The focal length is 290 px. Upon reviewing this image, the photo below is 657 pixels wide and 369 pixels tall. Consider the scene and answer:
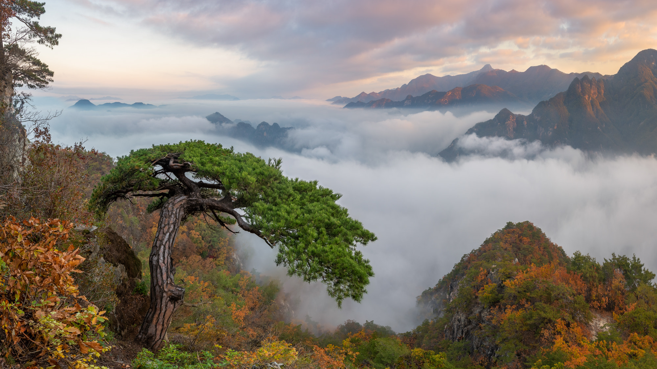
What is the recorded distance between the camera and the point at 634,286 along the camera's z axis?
90.9 feet

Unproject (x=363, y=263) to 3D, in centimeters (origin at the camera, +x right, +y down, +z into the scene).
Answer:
(85, 193, 720)

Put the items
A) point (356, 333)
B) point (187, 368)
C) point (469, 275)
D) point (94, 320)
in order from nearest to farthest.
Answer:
point (94, 320)
point (187, 368)
point (356, 333)
point (469, 275)

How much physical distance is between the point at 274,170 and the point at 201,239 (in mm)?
44733

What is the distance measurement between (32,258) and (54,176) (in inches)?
212

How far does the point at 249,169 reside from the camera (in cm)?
819

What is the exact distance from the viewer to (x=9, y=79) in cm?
1466

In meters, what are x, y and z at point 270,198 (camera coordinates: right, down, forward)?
(-1.62, 0.39, 8.18)

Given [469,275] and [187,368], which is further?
[469,275]

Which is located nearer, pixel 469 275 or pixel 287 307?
pixel 469 275

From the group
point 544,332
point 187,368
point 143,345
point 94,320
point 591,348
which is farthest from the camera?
point 544,332

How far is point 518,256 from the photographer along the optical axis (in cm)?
6072

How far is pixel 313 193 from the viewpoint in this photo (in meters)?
9.12

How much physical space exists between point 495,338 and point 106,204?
3785 centimetres

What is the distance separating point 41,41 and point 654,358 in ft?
124

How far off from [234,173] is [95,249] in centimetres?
411

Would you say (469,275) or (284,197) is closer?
(284,197)

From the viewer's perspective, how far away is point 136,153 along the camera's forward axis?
31.0ft

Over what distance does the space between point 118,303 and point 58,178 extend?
141 inches

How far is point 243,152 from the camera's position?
1109 cm

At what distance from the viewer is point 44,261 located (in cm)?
317

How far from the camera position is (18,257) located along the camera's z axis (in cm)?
317

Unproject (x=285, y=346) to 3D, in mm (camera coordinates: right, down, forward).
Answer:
(-1105, 4199, 7605)
